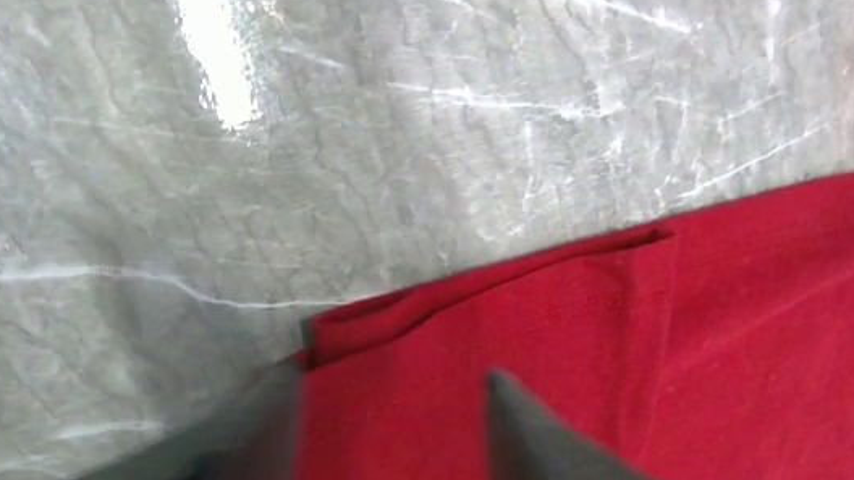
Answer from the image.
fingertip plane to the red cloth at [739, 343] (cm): 8.8
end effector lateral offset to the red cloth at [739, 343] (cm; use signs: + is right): 15.1
